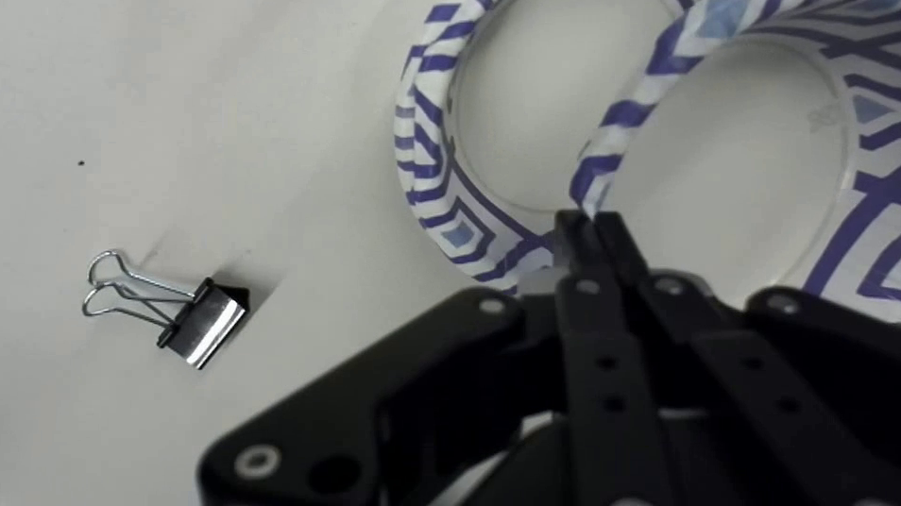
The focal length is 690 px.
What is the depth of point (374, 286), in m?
0.294
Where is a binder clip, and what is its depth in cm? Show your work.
Position in the image: (196, 329)
Edges: (90, 290), (232, 331)
Span in pixels = sqrt((232 - 90)^2 + (331 - 290)^2) = 148 px
Real span ≈ 5.4 cm
Distance = focal length * real span / span in pixels = 690 * 5.4 / 148 = 25.2 cm
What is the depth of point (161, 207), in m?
0.252
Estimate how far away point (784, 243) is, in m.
0.359
